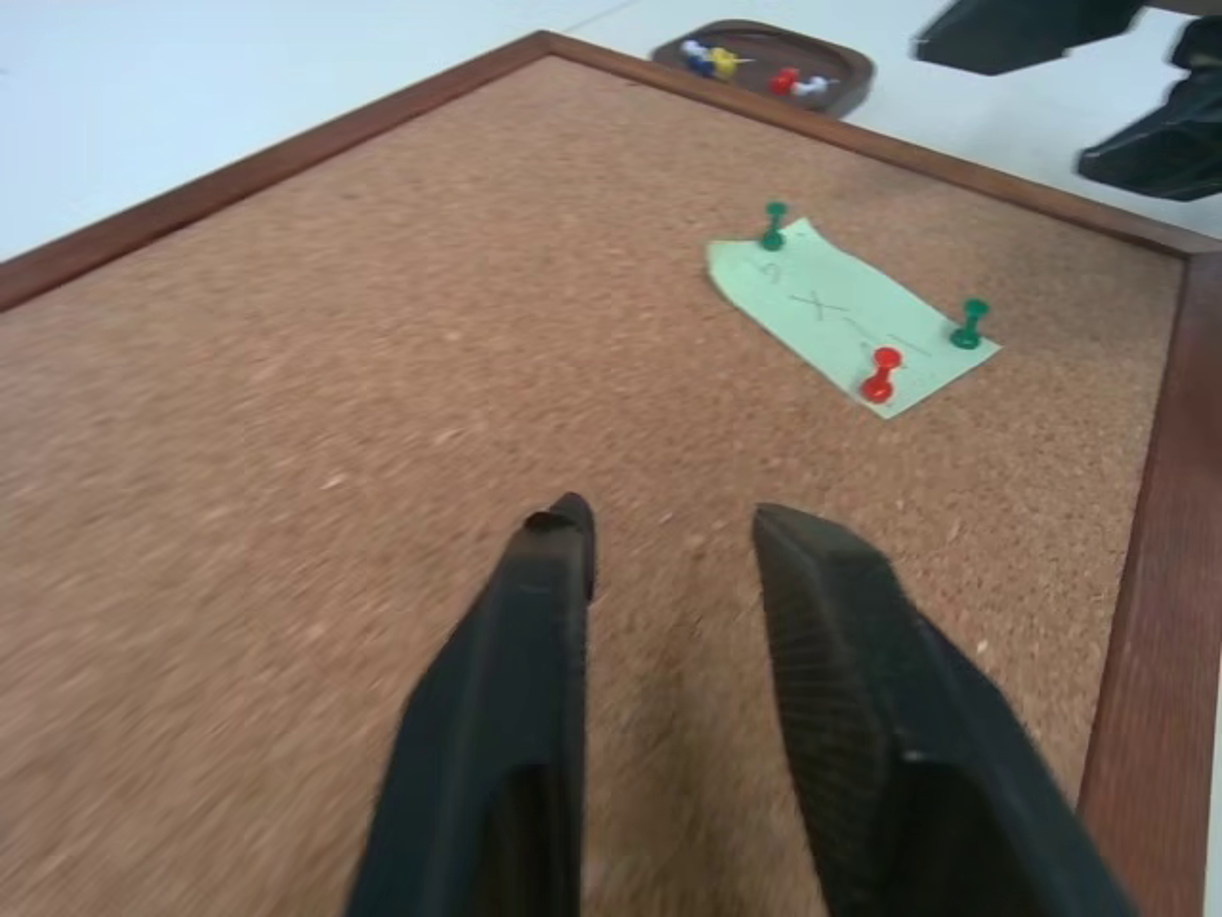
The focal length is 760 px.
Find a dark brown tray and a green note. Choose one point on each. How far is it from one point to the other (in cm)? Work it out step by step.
Dark brown tray: at (774, 48), depth ≈ 35.5 cm
Green note: at (825, 304), depth ≈ 21.5 cm
Difference across the image ≈ 15.3 cm
Depth difference = 35.5 - 21.5 = 14.0 cm
Distance = √(difference across the image² + depth difference²) = √(15.3² + 14.0²) = 20.7 cm
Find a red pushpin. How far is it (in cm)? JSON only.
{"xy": [875, 390], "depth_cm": 18.7}
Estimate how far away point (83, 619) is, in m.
0.136
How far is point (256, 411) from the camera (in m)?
0.174
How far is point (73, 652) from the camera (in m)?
0.132
